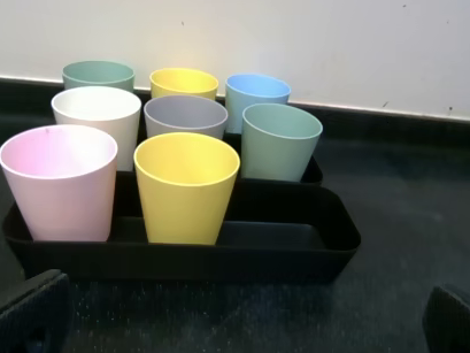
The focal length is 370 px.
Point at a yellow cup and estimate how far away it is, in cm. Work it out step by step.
Pixel: (186, 162)
Edges: (184, 243), (188, 133)
Span in pixels = √((188 − 184)² + (243 − 133)²) = 110 px
Real span ≈ 9.0 cm
Depth = focal length × real span ÷ span in pixels = 370 × 9.0 ÷ 110 = 30.3 cm
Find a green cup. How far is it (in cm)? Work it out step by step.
Pixel: (286, 151)
Edges: (241, 139), (315, 144)
Span in pixels = √((315 − 241)² + (144 − 139)²) = 74 px
Real span ≈ 6.9 cm
Depth = focal length × real span ÷ span in pixels = 370 × 6.9 ÷ 74 = 34.5 cm
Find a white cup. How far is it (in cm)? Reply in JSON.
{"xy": [102, 108], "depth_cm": 35.5}
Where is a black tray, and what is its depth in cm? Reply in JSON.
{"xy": [289, 236], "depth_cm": 35.0}
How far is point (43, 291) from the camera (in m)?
0.095
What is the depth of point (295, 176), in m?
0.368
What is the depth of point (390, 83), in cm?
51.0
